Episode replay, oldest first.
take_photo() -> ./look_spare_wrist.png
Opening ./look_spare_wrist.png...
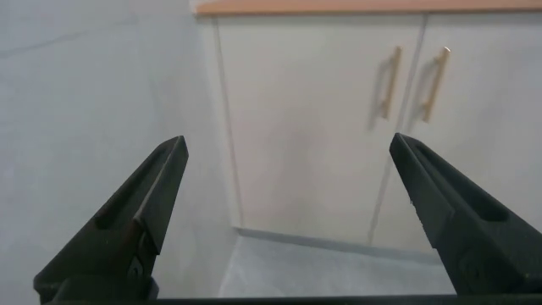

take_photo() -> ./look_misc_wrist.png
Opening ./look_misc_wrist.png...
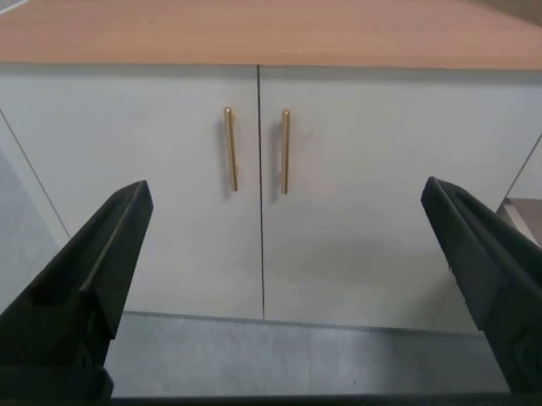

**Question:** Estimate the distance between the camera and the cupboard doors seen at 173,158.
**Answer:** 59.3 centimetres

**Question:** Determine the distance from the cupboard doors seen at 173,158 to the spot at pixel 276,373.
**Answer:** 63.1 centimetres

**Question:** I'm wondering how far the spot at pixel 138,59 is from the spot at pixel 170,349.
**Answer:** 76.8 centimetres

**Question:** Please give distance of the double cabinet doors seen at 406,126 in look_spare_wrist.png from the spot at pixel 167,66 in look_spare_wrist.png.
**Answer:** 51.9 centimetres

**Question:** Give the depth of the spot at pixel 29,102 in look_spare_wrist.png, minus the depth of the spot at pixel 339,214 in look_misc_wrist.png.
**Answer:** -40.5 centimetres

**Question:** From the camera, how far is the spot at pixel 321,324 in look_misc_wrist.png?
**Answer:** 101.8 centimetres

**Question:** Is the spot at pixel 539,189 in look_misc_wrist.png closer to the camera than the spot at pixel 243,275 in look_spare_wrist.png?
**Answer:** Yep

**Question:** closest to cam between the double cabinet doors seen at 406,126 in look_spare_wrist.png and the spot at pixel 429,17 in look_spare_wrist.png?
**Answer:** The spot at pixel 429,17 in look_spare_wrist.png

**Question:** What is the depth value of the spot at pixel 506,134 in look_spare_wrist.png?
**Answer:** 58.9 centimetres

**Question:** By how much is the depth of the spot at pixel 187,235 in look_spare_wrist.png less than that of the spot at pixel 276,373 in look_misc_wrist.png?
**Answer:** 31.1 centimetres

